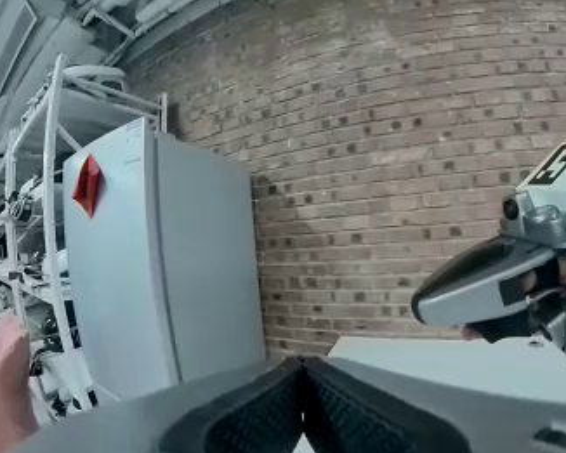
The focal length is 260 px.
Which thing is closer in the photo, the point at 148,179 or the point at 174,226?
the point at 148,179

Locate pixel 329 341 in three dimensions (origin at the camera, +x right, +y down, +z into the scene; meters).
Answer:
(0.196, 0.495, 1.063)

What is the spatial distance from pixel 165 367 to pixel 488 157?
4.077 feet

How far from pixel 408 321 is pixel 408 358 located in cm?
16.3

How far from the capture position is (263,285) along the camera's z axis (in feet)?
3.915

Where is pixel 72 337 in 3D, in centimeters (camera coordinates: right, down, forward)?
(-88.2, 45.7, 88.3)

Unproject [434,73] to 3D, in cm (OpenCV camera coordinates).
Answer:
(58.0, -59.5, 83.9)

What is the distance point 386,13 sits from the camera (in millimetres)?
897

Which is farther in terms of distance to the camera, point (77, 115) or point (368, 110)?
point (77, 115)

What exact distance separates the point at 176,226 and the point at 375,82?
91.4cm

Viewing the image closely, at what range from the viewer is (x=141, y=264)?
633 mm

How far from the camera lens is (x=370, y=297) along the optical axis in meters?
0.985

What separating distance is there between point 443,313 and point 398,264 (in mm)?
839

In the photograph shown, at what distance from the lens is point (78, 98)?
948 mm

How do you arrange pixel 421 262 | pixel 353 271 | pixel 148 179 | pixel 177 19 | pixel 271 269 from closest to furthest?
pixel 148 179, pixel 421 262, pixel 353 271, pixel 271 269, pixel 177 19

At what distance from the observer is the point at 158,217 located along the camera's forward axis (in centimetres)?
66.2

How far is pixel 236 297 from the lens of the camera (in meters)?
0.968

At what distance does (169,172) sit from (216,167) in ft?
0.733

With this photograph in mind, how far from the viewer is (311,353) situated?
1101mm

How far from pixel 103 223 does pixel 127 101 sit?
2.755 feet

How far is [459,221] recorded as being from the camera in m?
0.834

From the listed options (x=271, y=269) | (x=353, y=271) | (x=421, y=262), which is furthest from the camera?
(x=271, y=269)
